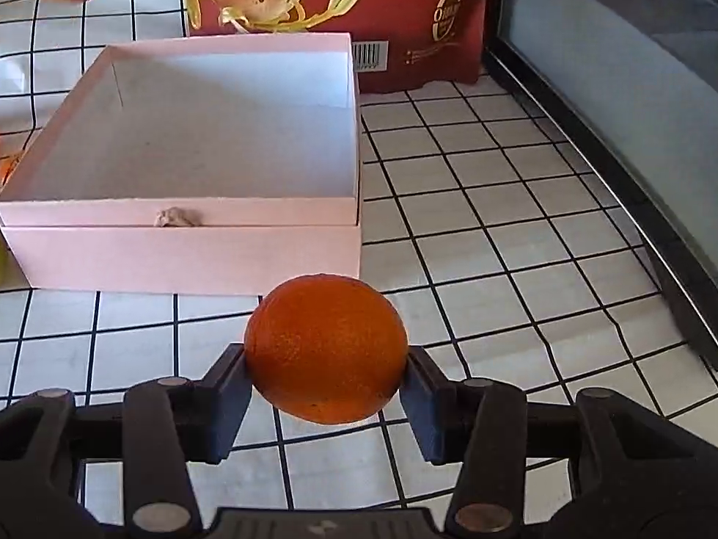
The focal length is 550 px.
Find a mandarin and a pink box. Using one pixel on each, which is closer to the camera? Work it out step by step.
Mandarin: at (323, 341), depth ≈ 11.9 cm
Pink box: at (233, 135), depth ≈ 40.6 cm
Depths: 11.9 < 40.6
Closer to the camera: mandarin
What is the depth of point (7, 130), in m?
0.430
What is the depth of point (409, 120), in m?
0.428
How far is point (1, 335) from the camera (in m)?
0.279
